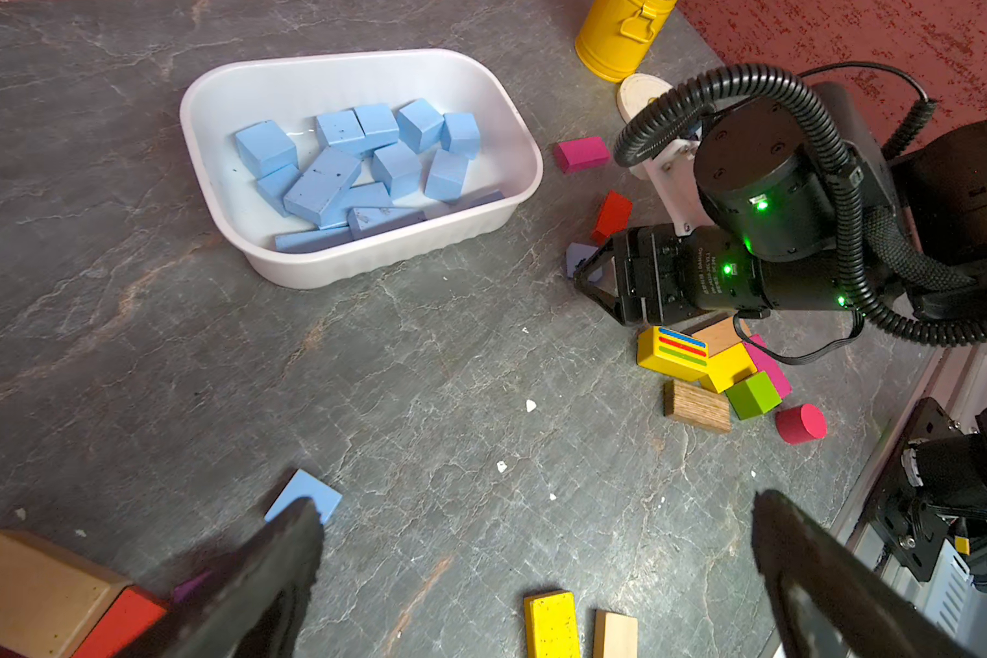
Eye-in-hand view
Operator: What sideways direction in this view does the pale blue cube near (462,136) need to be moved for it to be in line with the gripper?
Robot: right
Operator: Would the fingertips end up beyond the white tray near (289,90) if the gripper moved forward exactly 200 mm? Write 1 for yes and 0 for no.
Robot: 0
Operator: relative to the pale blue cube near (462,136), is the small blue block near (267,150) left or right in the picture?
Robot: left
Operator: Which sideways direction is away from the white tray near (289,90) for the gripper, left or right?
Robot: right
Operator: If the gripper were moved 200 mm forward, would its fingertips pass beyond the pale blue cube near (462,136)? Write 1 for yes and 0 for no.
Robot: 0
